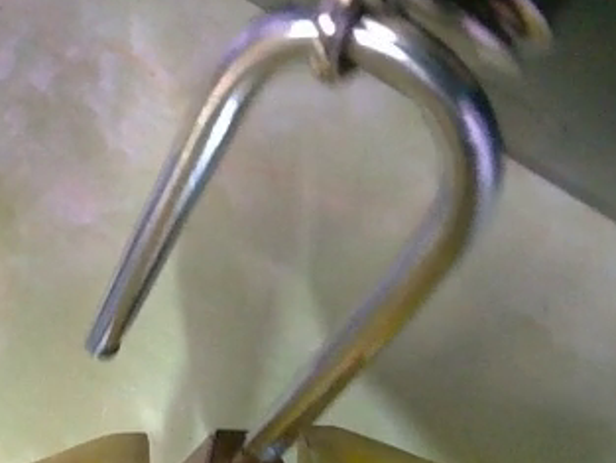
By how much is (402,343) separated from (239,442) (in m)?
0.03

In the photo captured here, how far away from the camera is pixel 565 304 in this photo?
0.325ft

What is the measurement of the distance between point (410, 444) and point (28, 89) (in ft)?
0.31

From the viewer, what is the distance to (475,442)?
0.328 ft

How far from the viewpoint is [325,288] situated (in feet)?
0.36

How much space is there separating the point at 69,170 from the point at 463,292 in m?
0.07

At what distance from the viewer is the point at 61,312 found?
0.13 meters

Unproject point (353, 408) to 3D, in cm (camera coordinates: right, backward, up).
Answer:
(0.6, -10.6, -2.4)

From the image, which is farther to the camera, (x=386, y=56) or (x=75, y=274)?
(x=75, y=274)

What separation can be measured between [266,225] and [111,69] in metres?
0.04

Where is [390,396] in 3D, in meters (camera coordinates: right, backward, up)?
(0.010, -0.105, -0.021)

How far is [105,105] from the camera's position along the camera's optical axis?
134mm

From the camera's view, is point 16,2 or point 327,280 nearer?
point 327,280

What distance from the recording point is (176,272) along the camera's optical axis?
4.77 inches

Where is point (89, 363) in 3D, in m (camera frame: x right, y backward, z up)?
(-0.036, -0.124, -0.022)

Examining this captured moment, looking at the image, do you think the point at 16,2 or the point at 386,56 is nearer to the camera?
the point at 386,56

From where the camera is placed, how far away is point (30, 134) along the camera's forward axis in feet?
0.46

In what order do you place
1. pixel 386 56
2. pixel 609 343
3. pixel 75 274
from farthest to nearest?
pixel 75 274 → pixel 609 343 → pixel 386 56

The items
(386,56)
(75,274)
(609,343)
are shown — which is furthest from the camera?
(75,274)

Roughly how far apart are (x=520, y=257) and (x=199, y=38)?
6.4cm

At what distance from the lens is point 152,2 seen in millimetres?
134

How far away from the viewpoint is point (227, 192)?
120 mm

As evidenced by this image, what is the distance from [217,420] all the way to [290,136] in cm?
4.4
